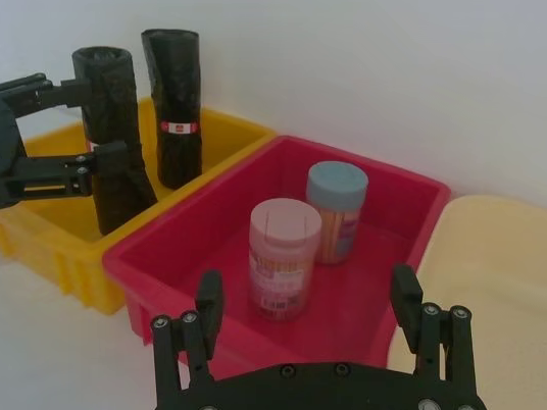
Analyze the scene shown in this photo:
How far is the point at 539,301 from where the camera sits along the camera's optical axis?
0.328 meters

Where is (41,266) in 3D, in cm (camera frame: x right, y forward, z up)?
(-18.0, 31.7, -4.8)

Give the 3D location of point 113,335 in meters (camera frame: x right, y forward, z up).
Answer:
(-0.112, 0.288, -0.091)

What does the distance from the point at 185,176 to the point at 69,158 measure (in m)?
0.206

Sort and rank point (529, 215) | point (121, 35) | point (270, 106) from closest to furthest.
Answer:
point (529, 215) → point (270, 106) → point (121, 35)

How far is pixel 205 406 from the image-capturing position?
0.101 metres

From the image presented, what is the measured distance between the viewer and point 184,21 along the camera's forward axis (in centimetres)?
44.0

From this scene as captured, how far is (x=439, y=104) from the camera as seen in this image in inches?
13.15

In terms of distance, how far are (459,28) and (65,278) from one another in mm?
351

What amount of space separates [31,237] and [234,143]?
0.763ft

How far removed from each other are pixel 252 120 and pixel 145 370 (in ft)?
0.919

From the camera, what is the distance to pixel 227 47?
0.428 m

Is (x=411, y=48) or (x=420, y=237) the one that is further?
(x=411, y=48)

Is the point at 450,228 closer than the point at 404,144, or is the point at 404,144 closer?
the point at 450,228

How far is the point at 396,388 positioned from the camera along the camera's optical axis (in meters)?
0.101

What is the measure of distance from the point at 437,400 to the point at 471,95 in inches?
11.23

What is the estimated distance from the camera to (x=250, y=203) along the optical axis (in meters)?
0.390

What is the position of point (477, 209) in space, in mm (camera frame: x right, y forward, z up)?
(171, 329, -4)

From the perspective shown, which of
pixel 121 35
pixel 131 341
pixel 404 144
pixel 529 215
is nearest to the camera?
pixel 131 341

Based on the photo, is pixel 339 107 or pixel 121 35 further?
pixel 121 35

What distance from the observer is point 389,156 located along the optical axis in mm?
382

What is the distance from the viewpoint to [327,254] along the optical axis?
1.135 feet

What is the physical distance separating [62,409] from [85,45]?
0.459 meters
